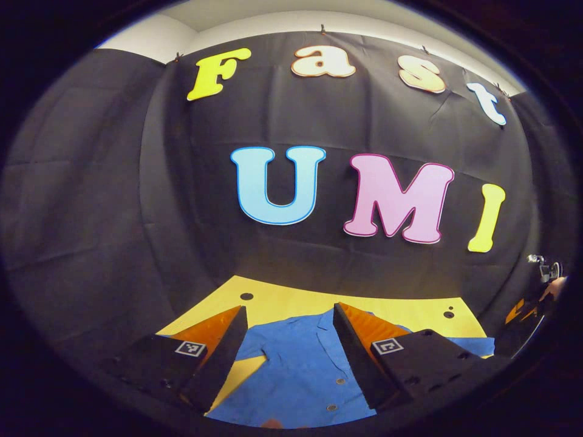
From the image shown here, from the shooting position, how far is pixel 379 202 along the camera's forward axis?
574 millimetres

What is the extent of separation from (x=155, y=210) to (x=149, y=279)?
363mm

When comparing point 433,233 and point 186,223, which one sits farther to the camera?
point 186,223

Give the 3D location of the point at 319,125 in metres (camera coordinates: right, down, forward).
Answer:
(0.089, -0.337, 0.553)

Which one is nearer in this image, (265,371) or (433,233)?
(265,371)

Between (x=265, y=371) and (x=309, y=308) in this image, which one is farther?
(x=309, y=308)

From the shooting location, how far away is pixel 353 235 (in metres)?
0.644

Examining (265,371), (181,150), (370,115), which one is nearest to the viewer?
(265,371)

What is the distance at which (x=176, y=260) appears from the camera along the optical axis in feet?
2.603

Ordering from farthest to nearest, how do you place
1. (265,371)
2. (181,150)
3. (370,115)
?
(181,150) → (370,115) → (265,371)

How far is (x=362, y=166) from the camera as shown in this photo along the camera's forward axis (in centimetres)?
55.5

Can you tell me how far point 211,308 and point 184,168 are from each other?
66.6 cm

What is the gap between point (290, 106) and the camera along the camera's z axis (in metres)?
0.552

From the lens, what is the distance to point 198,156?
70.1 cm

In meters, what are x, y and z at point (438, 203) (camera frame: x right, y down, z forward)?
(0.487, -0.063, 0.509)

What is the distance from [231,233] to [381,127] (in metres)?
0.720

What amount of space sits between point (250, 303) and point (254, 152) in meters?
0.641

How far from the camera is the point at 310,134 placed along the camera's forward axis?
56.9 centimetres

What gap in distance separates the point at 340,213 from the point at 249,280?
1.785ft

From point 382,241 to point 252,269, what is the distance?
552mm

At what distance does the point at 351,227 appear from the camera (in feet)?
2.067

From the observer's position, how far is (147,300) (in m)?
0.648

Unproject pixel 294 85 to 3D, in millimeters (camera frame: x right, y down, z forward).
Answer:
(13, -520, 522)
